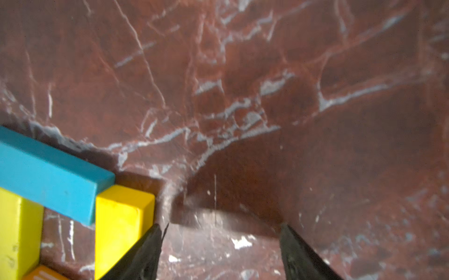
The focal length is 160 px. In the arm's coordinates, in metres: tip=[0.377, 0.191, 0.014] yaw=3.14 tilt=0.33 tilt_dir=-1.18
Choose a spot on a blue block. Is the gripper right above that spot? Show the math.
Blue block: at (56, 180)
Spot straight below the gripper: (221, 223)
Error right in the picture: about -0.096 m
Error up in the picture: about 0.028 m
Picture right, in the arm's axes = (cos(yaw), sin(yaw)) = (cos(3.14), sin(3.14)) = (-1.000, 0.002)
Picture up, in the arm's axes = (-sin(yaw), cos(yaw)) = (-0.002, -1.000)
Move = error right * picture right + error up * picture up = -0.096 * (-1.000, 0.002) + 0.028 * (-0.002, -1.000) = (0.096, -0.028) m
Goal = tip + move = (0.377, 0.191) + (0.096, -0.028) = (0.473, 0.163) m
Length of the move = sqrt(0.096^2 + (-0.028)^2) = 0.100 m
Lined up (within 0.02 m)? 0.100 >= 0.02, so no
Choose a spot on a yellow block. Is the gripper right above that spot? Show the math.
Yellow block: at (125, 205)
Spot straight below the gripper: (221, 223)
Error right in the picture: about -0.053 m
Error up in the picture: about 0.016 m
Picture right, in the arm's axes = (cos(yaw), sin(yaw)) = (cos(3.14), sin(3.14)) = (-1.000, 0.002)
Picture up, in the arm's axes = (-sin(yaw), cos(yaw)) = (-0.002, -1.000)
Move = error right * picture right + error up * picture up = -0.053 * (-1.000, 0.002) + 0.016 * (-0.002, -1.000) = (0.053, -0.016) m
Goal = tip + move = (0.377, 0.191) + (0.053, -0.016) = (0.430, 0.175) m
Length of the move = sqrt(0.053^2 + (-0.016)^2) = 0.055 m
Lined up (within 0.02 m)? 0.055 >= 0.02, so no
